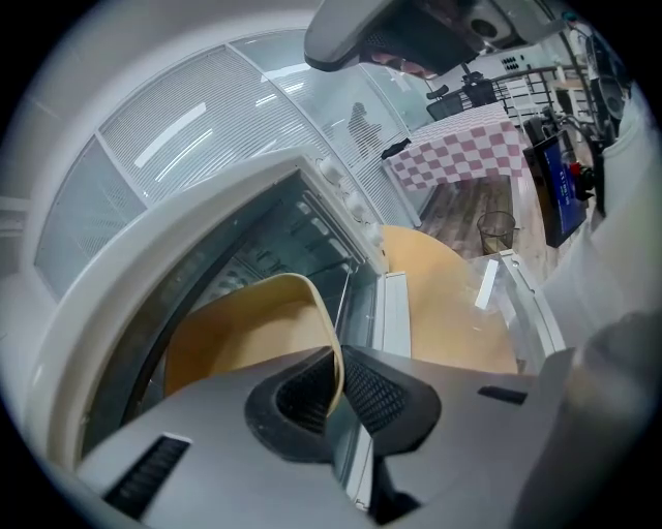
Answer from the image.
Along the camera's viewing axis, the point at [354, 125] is 102.5 cm out.
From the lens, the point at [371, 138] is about 113.3 cm away.
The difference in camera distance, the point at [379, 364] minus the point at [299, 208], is -13.2 cm.
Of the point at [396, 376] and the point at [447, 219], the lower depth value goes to the point at [396, 376].
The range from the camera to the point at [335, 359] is 9.9 cm.
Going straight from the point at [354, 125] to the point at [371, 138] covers 20.3 cm.
